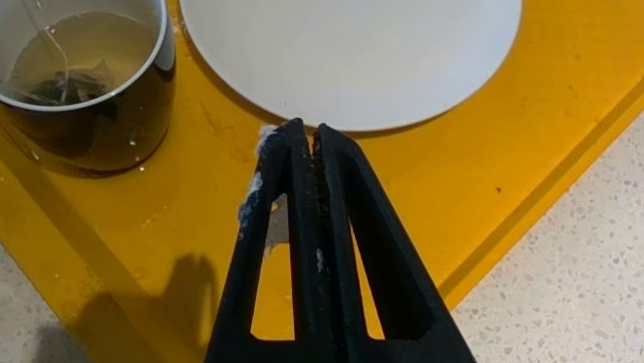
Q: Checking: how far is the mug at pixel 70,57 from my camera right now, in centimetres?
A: I'd say 30.5 cm.
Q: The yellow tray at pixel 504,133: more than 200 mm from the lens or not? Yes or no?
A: Yes.
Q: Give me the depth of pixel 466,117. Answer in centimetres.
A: Approximately 37.9 cm.
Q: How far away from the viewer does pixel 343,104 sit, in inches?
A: About 14.4 in from the camera.
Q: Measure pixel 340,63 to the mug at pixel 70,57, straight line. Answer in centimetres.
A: About 15.4 cm.
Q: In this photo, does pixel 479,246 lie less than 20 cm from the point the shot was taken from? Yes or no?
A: No.
